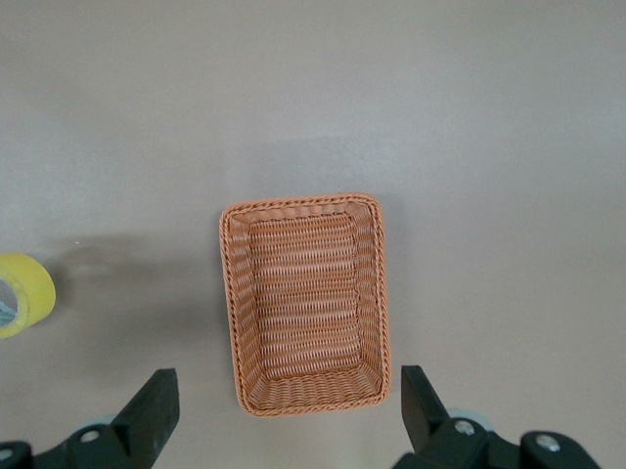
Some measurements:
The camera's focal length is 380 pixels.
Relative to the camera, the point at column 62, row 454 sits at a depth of 9.9 cm.
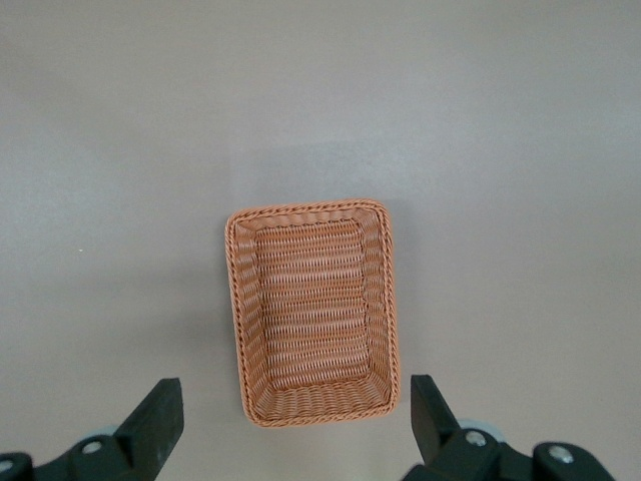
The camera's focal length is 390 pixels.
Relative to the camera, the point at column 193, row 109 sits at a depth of 60.3 cm.
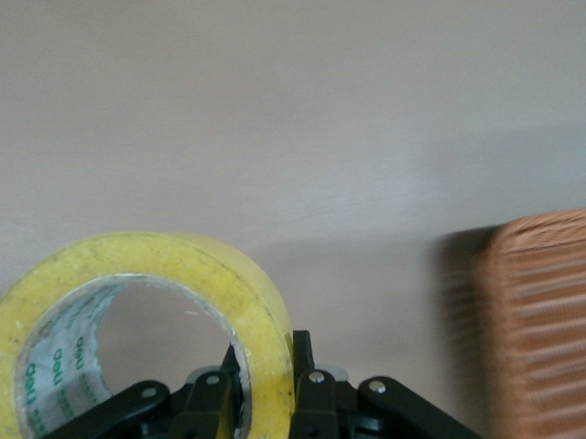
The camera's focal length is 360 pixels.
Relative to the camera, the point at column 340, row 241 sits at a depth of 32.2 cm.
